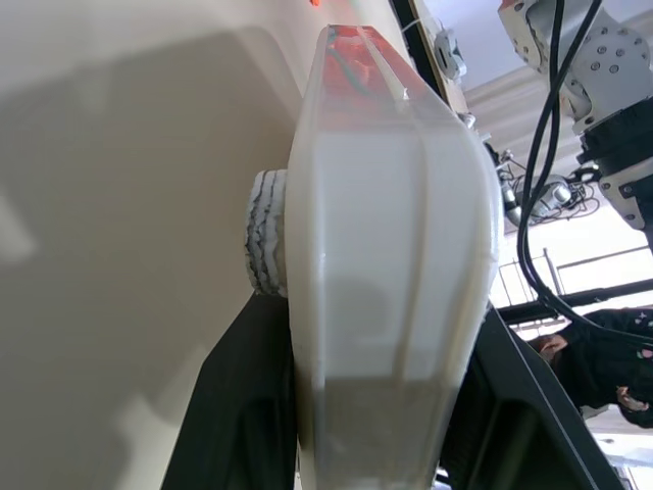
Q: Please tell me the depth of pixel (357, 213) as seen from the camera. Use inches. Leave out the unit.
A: 2.2
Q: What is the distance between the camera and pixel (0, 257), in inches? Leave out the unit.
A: 3.3
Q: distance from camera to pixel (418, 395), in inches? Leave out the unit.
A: 2.4
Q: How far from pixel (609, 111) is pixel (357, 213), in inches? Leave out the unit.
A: 11.5
